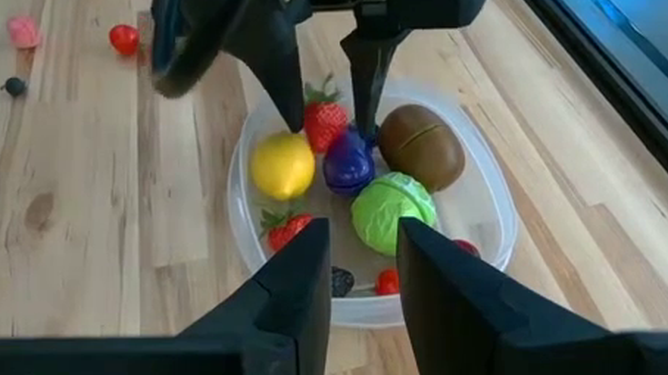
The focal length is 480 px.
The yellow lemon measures 4.2 cm across.
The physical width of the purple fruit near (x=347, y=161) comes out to 3.7 cm.
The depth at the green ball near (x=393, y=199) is 29.5 cm.
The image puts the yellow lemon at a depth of 31.3 cm.
